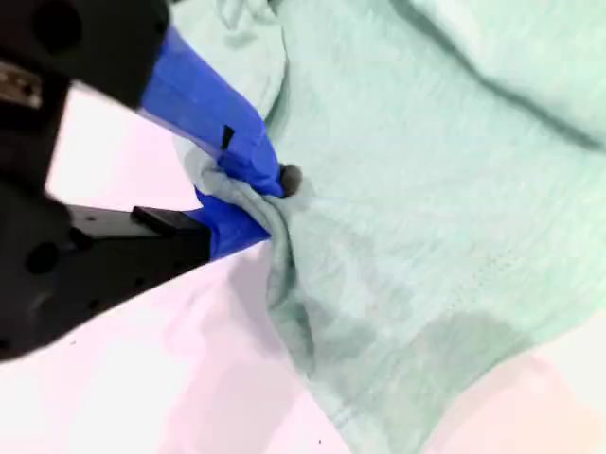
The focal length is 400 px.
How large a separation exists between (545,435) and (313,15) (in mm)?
184

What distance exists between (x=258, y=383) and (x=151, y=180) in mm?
132

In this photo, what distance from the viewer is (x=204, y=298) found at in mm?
197

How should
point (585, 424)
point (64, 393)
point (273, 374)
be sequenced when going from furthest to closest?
point (64, 393) → point (273, 374) → point (585, 424)

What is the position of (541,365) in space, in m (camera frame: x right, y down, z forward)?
(0.065, 0.048, 0.125)

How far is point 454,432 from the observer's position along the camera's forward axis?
0.432 feet

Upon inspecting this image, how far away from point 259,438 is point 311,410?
29 mm

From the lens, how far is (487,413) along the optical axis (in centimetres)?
13.1

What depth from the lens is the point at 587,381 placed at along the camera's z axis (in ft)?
0.396

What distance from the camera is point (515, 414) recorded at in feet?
0.419

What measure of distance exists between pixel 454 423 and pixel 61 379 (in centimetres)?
21.8

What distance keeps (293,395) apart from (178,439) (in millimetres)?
68

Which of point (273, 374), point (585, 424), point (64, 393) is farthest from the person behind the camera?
point (64, 393)

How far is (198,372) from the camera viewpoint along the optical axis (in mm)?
192

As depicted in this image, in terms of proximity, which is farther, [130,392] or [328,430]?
[130,392]

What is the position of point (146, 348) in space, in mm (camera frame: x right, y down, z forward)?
(-90, 72, 210)

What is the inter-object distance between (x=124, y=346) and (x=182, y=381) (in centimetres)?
4.5

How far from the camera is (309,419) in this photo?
16.1cm

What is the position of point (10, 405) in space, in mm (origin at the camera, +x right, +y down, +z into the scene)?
(-188, 124, 252)

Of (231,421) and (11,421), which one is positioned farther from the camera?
(11,421)

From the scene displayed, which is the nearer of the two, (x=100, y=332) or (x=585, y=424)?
(x=585, y=424)

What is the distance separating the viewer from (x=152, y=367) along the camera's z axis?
0.206 meters

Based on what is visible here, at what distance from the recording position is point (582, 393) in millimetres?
121
